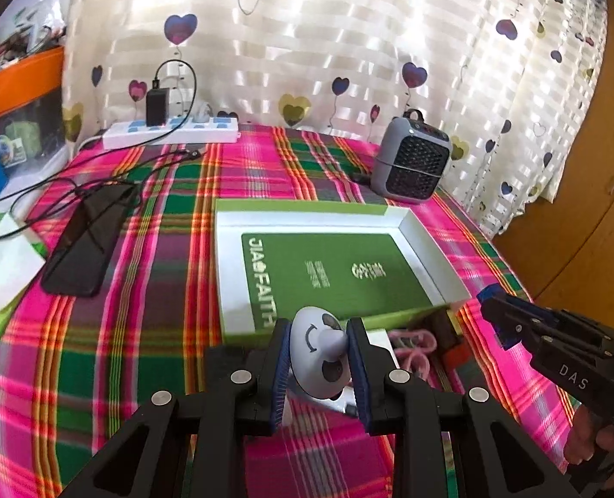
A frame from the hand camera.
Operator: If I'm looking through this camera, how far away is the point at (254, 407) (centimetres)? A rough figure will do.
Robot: About 7 cm.
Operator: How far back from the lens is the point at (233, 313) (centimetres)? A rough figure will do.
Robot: About 20 cm from the camera.
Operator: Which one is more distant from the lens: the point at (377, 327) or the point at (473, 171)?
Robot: The point at (473, 171) is the farther one.
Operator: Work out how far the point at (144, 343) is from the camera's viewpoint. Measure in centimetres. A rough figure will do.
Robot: Approximately 16 cm.
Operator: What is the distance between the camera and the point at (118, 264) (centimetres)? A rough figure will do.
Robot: 20 cm from the camera.
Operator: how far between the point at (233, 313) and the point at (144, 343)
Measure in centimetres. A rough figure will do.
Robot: It comes to 8 cm.
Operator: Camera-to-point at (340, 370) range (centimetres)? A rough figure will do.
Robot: Looks like 11 cm.
